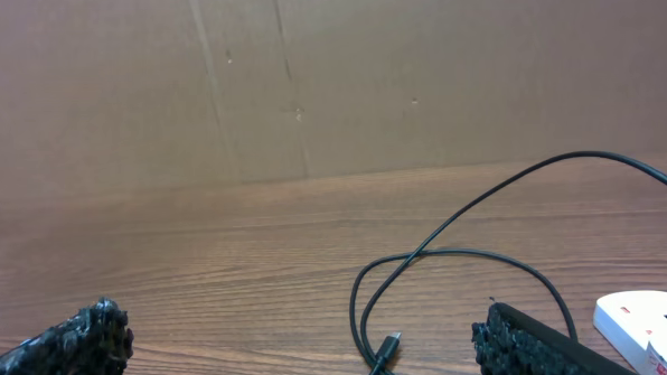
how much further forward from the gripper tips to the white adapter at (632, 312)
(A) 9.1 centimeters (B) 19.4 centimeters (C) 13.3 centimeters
(C) 13.3 centimeters
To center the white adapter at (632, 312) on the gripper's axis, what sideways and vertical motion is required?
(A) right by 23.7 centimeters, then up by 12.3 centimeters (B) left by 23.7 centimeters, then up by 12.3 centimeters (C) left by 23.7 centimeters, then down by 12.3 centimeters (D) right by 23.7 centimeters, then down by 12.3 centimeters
(D) right by 23.7 centimeters, then down by 12.3 centimeters
